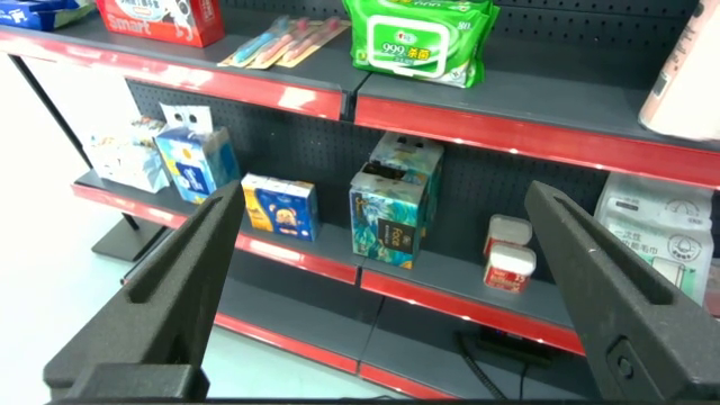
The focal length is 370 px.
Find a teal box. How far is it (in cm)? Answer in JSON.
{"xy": [198, 155], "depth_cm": 78.9}
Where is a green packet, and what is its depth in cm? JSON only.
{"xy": [419, 38], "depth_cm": 49.2}
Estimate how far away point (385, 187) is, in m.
0.677
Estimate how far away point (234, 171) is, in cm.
88.9
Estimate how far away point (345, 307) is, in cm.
110.1
